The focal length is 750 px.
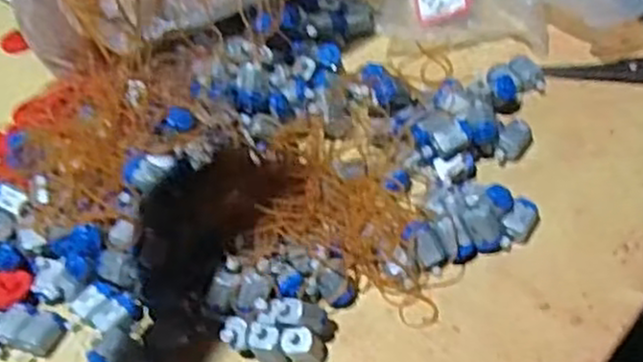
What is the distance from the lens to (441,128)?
1.669ft

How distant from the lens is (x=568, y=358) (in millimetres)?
412

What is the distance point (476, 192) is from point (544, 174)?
0.203 ft

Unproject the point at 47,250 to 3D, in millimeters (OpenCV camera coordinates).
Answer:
(-179, 47, 504)

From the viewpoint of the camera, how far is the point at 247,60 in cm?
56.6

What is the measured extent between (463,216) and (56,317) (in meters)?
0.266

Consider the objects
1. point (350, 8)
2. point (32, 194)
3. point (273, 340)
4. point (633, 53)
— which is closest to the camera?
point (273, 340)

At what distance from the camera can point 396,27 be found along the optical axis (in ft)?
2.086

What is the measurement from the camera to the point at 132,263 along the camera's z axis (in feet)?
1.545

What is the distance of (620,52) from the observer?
0.578 meters

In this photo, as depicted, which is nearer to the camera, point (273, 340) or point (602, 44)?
point (273, 340)

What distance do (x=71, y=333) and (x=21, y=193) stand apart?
102 millimetres

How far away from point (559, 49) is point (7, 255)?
0.435 m

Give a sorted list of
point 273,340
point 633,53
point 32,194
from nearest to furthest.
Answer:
point 273,340, point 32,194, point 633,53

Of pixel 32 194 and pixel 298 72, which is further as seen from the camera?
pixel 298 72

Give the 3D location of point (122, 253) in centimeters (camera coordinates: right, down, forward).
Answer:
(-12.2, 4.6, 47.2)

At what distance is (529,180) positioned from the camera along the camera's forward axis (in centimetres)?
50.7

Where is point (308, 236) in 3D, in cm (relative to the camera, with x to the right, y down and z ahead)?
(-0.7, 3.5, 46.6)

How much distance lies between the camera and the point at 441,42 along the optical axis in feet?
2.031

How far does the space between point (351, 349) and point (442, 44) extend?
0.944 ft

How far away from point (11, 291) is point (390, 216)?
25.0 centimetres

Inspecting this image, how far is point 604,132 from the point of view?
525 millimetres
